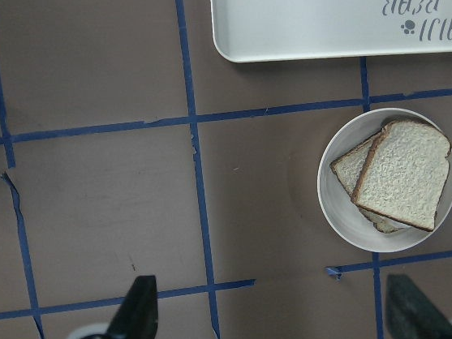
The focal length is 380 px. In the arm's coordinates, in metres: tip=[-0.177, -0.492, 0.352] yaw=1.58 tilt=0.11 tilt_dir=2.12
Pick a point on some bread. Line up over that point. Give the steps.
Bread: at (402, 180)
Spot straight below the gripper: (225, 177)
Gap right in the image ~ 0.234 m
Gap up in the image ~ -0.007 m
Image right, in the arm's axes = (cos(yaw), sin(yaw)) = (cos(1.58), sin(1.58)) = (-0.009, 1.000)
Image up, in the arm's axes = (-sin(yaw), cos(yaw)) = (-1.000, -0.009)
Move = gap right * image right + gap up * image up = 0.234 * (-0.009, 1.000) + (-0.007) * (-1.000, -0.009) = (0.005, 0.234) m
Goal = tip + move = (-0.177, -0.492) + (0.005, 0.234) = (-0.172, -0.258) m
Distance to move = sqrt(0.005**2 + 0.234**2) = 0.234 m
Lined up before moving (within 0.02 m)? 0.234 >= 0.02, so no
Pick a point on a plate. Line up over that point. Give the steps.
Plate: at (344, 217)
Spot straight below the gripper: (225, 177)
Gap right in the image ~ 0.165 m
Gap up in the image ~ -0.062 m
Image right, in the arm's axes = (cos(yaw), sin(yaw)) = (cos(1.58), sin(1.58)) = (-0.009, 1.000)
Image up, in the arm's axes = (-sin(yaw), cos(yaw)) = (-1.000, -0.009)
Move = gap right * image right + gap up * image up = 0.165 * (-0.009, 1.000) + (-0.062) * (-1.000, -0.009) = (0.061, 0.166) m
Goal = tip + move = (-0.177, -0.492) + (0.061, 0.166) = (-0.116, -0.326) m
Distance to move = sqrt(0.061**2 + 0.166**2) = 0.177 m
Lined up before moving (within 0.02 m)? 0.177 >= 0.02, so no
